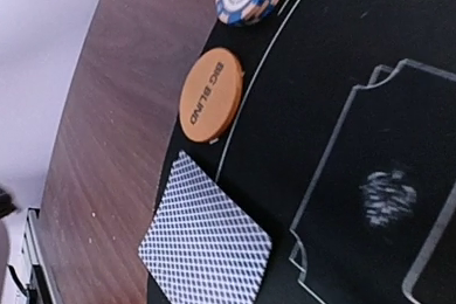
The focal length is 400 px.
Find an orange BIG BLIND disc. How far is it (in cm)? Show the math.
Pixel: (212, 89)
Edges: (199, 141), (223, 48)
Size in the image = √((223 − 199)² + (141 − 48)²) = 96 px
Real size ≈ 4.8 cm
Depth = focal length × real size ÷ size in the image = 400 × 4.8 ÷ 96 = 20.0 cm
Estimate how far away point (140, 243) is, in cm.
22.4
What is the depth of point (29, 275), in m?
0.479
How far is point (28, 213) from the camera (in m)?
0.521
